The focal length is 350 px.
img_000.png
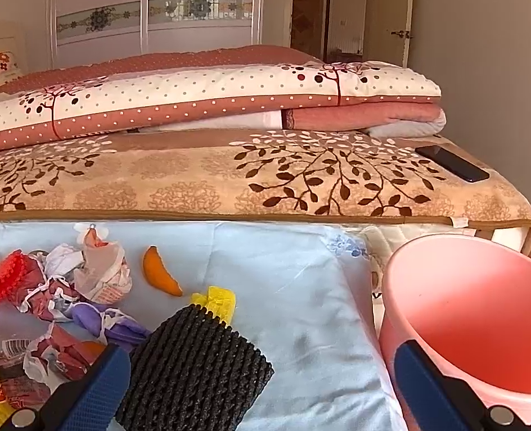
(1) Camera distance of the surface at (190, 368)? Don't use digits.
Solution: eight inches
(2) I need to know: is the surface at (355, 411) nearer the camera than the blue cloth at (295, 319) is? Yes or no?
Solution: yes
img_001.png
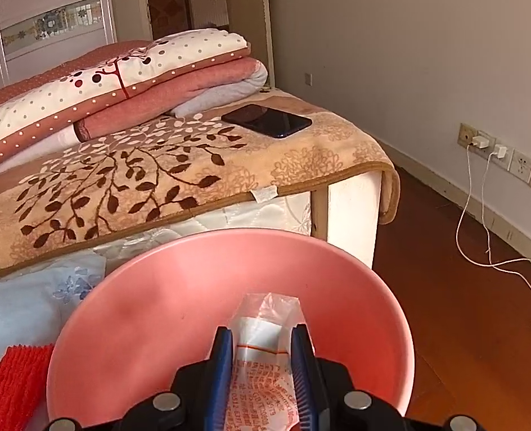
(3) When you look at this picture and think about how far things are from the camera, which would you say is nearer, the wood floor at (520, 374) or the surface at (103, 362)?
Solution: the surface at (103, 362)
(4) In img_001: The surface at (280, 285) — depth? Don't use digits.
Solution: eleven inches
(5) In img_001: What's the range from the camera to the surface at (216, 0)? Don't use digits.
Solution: one hundred nineteen inches
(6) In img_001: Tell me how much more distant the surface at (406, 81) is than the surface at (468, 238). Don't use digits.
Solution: twelve inches
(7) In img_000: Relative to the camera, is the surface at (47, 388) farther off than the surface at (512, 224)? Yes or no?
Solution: no
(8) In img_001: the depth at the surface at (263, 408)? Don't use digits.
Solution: four inches
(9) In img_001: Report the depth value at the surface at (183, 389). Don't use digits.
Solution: three inches
